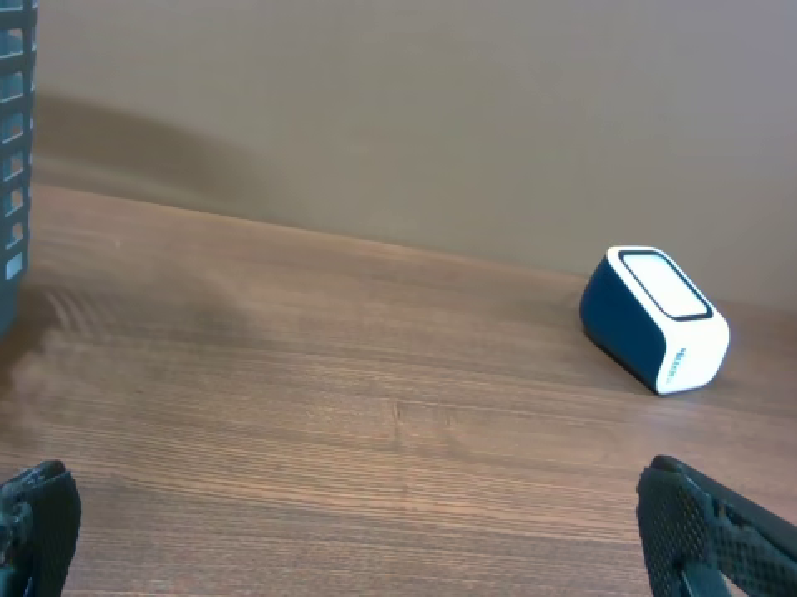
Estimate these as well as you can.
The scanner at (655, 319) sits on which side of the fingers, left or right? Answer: Right for the scanner at (655, 319).
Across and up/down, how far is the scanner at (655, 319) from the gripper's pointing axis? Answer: The gripper should go 24.7 cm right and 14.1 cm down.
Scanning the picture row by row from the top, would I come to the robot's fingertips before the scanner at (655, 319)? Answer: No.
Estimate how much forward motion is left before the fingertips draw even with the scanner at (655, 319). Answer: Close to 32.7 cm.
